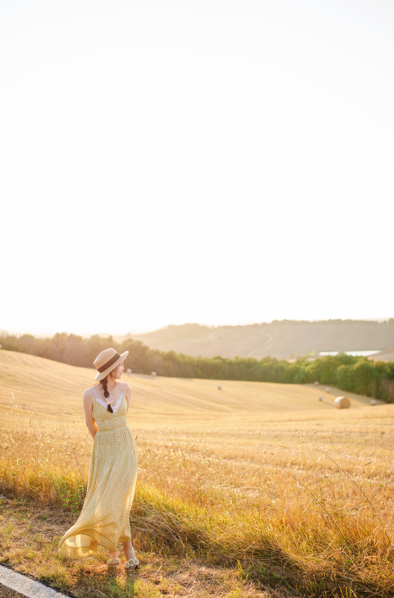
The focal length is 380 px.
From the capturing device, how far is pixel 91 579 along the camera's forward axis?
3332 millimetres

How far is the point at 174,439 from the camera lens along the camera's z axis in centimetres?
1310

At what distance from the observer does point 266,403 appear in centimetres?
4195

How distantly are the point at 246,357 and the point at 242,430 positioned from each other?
52.8 m

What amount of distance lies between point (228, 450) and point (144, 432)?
4.27 meters

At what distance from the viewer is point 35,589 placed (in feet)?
10.3

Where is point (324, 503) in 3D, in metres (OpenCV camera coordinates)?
(1.48, 2.37, 4.34)

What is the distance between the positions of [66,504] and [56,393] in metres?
25.1

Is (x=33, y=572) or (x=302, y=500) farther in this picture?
(x=302, y=500)

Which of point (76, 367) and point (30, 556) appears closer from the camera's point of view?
point (30, 556)

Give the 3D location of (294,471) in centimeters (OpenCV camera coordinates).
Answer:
(212, 377, 813)

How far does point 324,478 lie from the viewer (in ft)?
17.8

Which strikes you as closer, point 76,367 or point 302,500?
point 302,500

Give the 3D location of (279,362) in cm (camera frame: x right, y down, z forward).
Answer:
(1509, 1181, 6828)

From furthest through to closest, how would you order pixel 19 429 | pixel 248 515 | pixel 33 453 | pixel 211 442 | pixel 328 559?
pixel 211 442, pixel 19 429, pixel 33 453, pixel 248 515, pixel 328 559

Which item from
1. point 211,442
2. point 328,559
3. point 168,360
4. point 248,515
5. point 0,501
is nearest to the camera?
point 328,559

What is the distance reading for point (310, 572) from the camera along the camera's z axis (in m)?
3.28

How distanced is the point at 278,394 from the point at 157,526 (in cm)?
4632

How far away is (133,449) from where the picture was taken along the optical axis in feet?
12.9

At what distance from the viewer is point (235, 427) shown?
20297 millimetres

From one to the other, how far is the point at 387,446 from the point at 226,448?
22.9 feet

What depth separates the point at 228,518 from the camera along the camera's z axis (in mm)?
4098

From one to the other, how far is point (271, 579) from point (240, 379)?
200 ft
